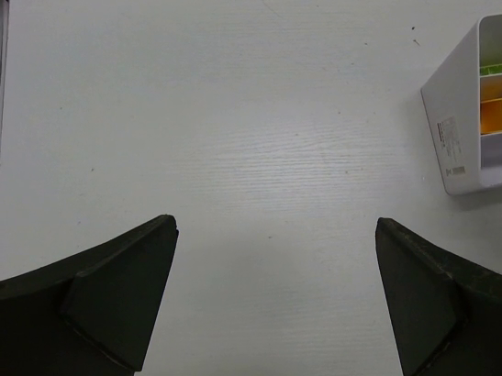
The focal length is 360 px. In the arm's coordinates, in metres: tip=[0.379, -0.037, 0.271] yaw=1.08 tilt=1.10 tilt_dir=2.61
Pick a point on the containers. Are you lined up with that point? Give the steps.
Containers: pixel (459, 81)
Going straight down, the gripper lands at: (266, 250)
Gap right in the picture ≈ 0.187 m
Gap up in the picture ≈ 0.162 m
Picture right, in the arm's axes = (cos(yaw), sin(yaw)) = (cos(1.08), sin(1.08)) = (0.471, 0.882)
Picture up, in the arm's axes = (-sin(yaw), cos(yaw)) = (-0.882, 0.471)
Move = gap right * picture right + gap up * picture up = 0.187 * (0.471, 0.882) + 0.162 * (-0.882, 0.471) = (-0.055, 0.241) m
Goal = tip + move = (0.379, -0.037) + (-0.055, 0.241) = (0.324, 0.204) m
Distance to move = sqrt((-0.055)^2 + 0.241^2) = 0.247 m
Lined up (within 0.02 m)? 0.247 >= 0.02, so no
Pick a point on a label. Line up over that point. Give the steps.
Label: pixel (455, 148)
Going straight down, the gripper lands at: (266, 250)
Gap right in the picture ≈ 0.198 m
Gap up in the picture ≈ 0.106 m
Picture right, in the arm's axes = (cos(yaw), sin(yaw)) = (cos(1.08), sin(1.08)) = (0.471, 0.882)
Picture up, in the arm's axes = (-sin(yaw), cos(yaw)) = (-0.882, 0.471)
Move = gap right * picture right + gap up * picture up = 0.198 * (0.471, 0.882) + 0.106 * (-0.882, 0.471) = (0.000, 0.225) m
Goal = tip + move = (0.379, -0.037) + (0.000, 0.225) = (0.379, 0.188) m
Distance to move = sqrt(0.000^2 + 0.225^2) = 0.225 m
Already lined up (within 0.02 m)? 0.225 >= 0.02, so no
